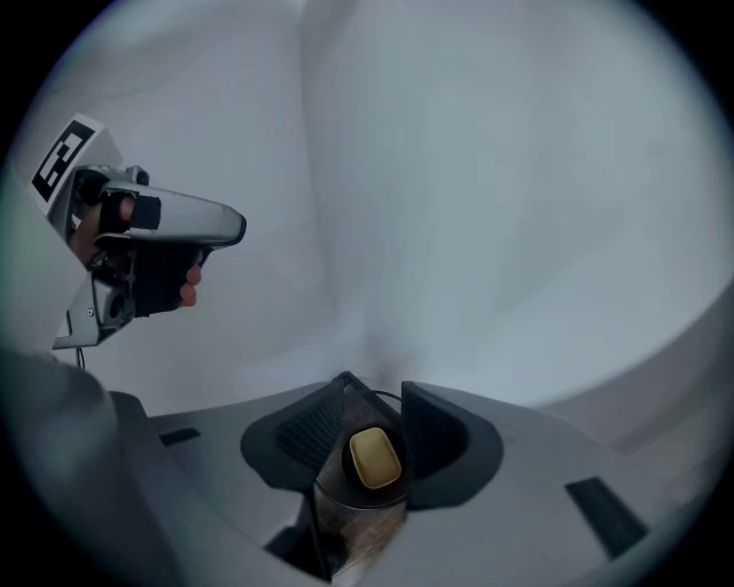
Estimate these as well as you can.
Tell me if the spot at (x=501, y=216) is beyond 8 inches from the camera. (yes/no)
no
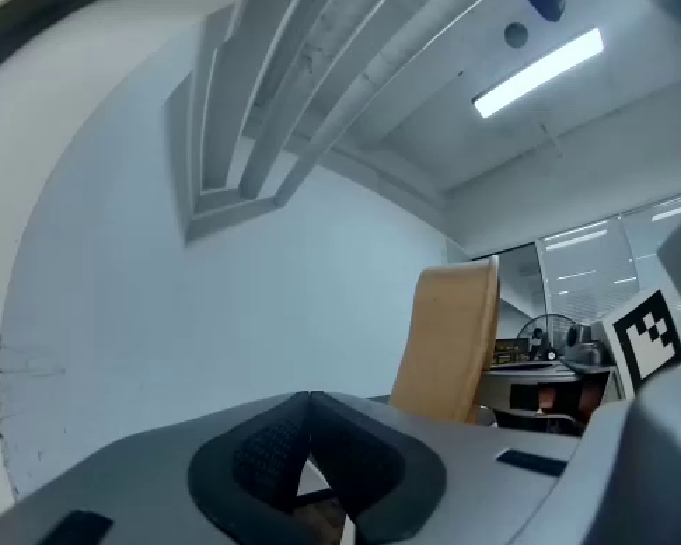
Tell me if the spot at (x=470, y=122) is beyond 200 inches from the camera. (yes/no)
no
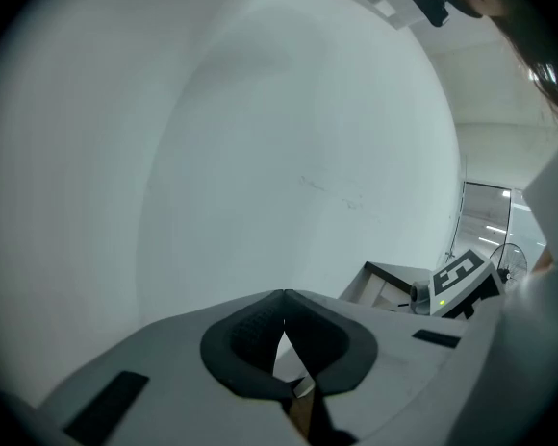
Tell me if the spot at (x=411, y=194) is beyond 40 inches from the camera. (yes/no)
no
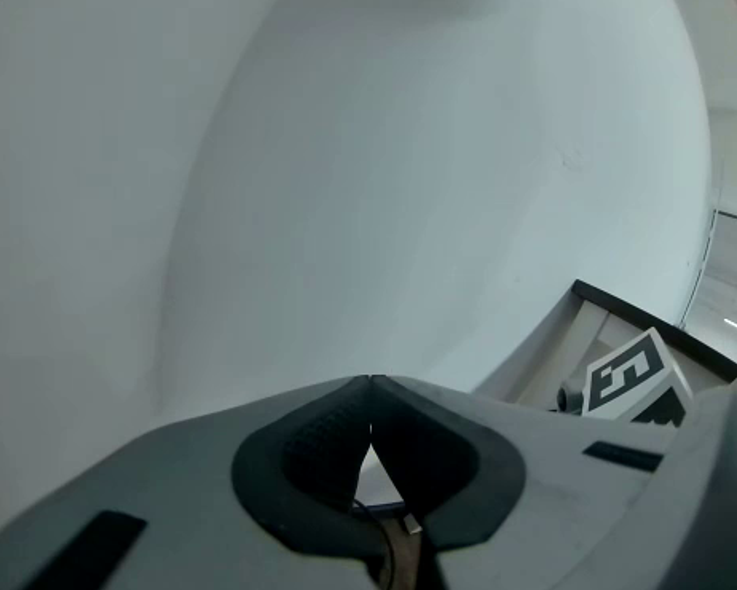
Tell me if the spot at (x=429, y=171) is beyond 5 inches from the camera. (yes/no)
yes
